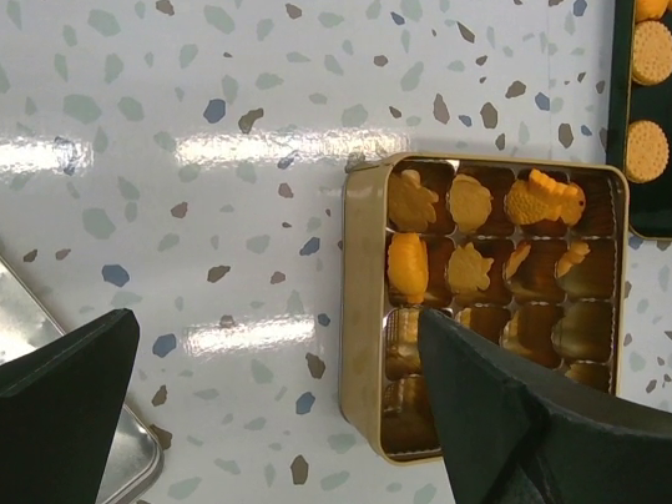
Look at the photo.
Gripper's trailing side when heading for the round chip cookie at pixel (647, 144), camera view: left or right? left
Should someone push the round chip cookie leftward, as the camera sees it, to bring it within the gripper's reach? yes
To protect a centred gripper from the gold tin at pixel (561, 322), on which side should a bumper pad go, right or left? right
